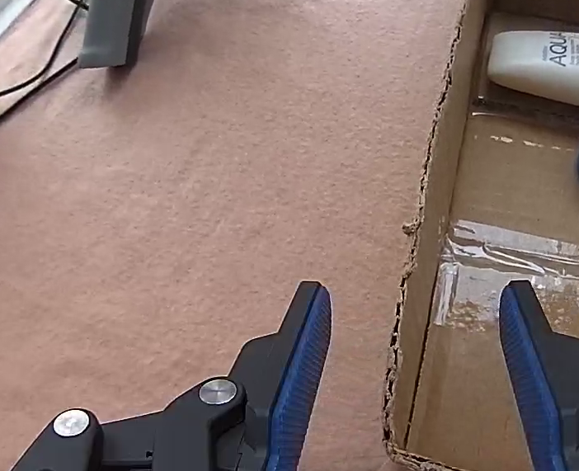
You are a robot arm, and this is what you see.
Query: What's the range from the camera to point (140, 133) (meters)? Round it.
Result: I'd estimate 0.26 m.
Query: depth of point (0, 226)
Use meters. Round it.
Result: About 0.25 m.
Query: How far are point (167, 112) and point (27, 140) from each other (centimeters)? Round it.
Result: Just about 10 cm.
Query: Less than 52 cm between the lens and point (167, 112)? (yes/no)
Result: yes
